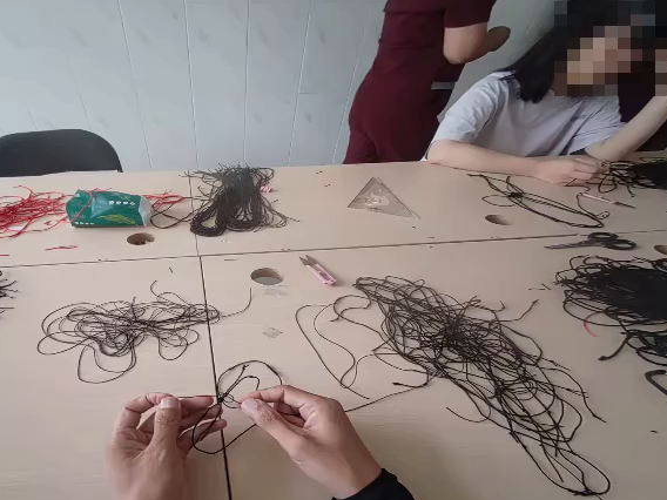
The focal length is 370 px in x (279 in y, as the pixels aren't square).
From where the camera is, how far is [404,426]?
368mm

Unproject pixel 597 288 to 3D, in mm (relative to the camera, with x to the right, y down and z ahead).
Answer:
(369, 84, 666)

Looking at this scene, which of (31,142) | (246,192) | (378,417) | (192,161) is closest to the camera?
(378,417)

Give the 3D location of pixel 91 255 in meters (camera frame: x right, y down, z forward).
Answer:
(-0.409, 0.006, 0.558)

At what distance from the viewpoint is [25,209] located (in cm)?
67.0

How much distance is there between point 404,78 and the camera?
143.6 cm

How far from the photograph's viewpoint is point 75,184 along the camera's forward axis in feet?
2.698

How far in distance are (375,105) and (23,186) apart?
126.7cm

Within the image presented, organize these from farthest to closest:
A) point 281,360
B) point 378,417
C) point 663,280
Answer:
point 663,280 > point 281,360 > point 378,417

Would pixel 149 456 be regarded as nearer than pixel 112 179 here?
Yes

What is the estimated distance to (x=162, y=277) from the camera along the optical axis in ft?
1.743

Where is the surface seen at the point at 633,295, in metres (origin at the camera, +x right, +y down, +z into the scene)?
(0.411, 0.095, 0.662)

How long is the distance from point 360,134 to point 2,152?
4.539ft

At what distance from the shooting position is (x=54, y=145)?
116.5cm

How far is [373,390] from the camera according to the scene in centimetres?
40.5

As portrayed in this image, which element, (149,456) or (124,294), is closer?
(149,456)

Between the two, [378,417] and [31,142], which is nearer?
[378,417]

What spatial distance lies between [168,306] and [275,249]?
9.62 inches

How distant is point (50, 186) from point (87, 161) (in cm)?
52.2

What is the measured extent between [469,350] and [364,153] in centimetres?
149.7

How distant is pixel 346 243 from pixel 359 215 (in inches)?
5.63

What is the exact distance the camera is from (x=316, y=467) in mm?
262

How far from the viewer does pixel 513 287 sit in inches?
25.38
